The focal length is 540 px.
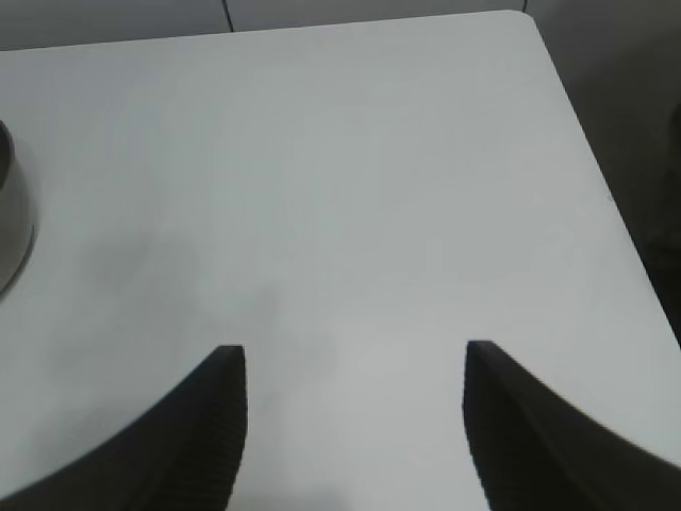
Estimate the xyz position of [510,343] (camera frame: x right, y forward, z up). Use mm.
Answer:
(104, 343, -63)

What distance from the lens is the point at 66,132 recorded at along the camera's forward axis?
18.97 inches

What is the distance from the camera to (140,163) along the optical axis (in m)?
0.455

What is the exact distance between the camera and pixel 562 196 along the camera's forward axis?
1.369ft

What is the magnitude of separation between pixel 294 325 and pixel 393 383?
75 millimetres

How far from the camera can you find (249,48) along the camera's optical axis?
1.819 ft

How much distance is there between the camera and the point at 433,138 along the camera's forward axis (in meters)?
0.462

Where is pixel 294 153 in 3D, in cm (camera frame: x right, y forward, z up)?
(-4.2, 45.7, 7.5)

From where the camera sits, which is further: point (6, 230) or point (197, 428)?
point (6, 230)

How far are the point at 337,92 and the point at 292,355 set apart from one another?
26.7 cm

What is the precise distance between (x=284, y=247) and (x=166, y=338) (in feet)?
0.332

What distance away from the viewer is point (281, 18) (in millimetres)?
622

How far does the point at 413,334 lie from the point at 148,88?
0.350 metres

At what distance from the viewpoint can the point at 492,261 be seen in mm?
382

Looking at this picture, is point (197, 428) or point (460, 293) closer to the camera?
point (197, 428)

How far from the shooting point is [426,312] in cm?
35.8

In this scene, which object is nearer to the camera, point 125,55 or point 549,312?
point 549,312

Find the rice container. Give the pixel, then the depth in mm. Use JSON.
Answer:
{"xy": [13, 229], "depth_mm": 354}
